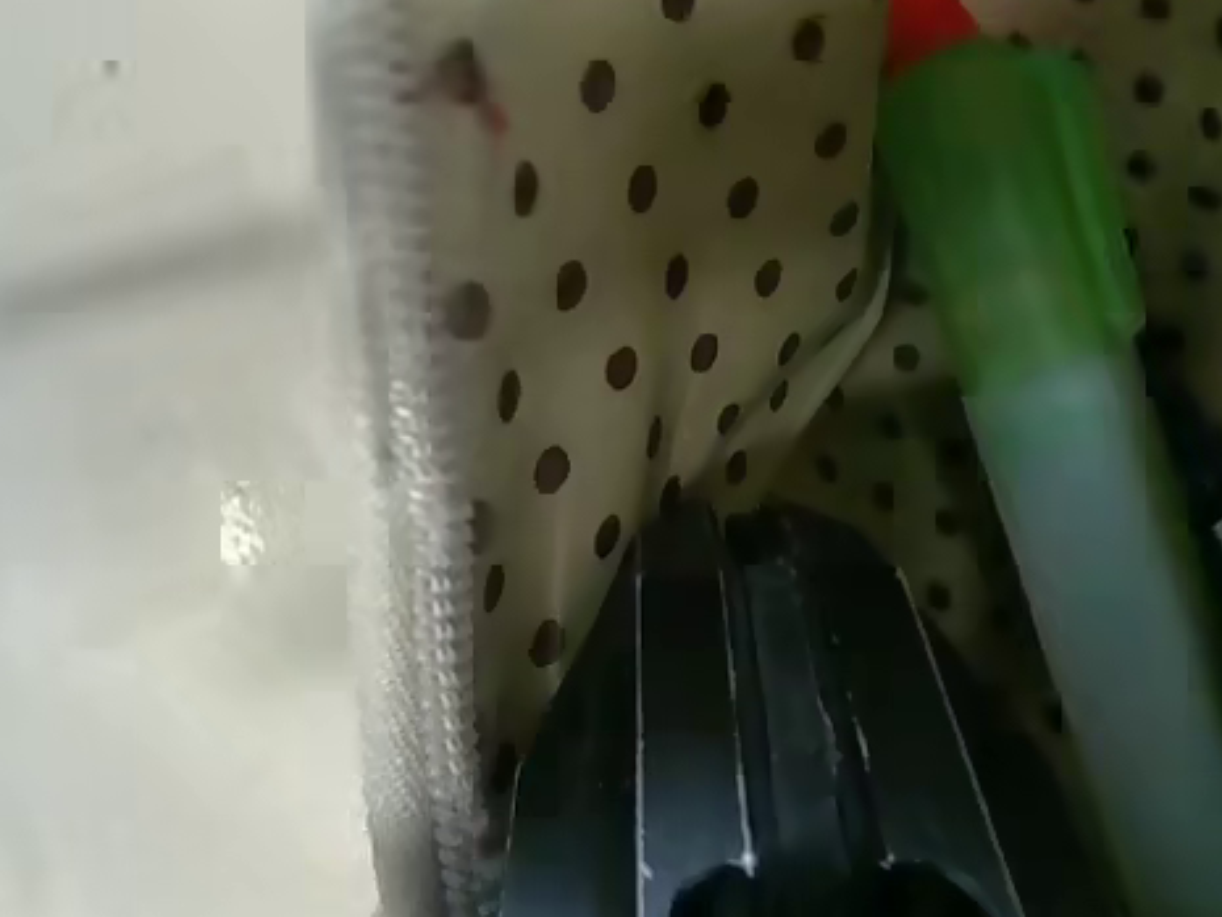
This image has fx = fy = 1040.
Operator: Is the 0.8 centimeters finger gap too small to fit the bright green cap at (x=994, y=161)? True or false?
Robot: true
Operator: Relative to the bright green cap at (x=994, y=161), where is the dark red-capped marker at (x=931, y=17) along the camera's left/right, up/down and forward/back axes? Report lengths in cm.
Robot: 0.3 centimeters left; 1.5 centimeters up; 0.6 centimeters forward
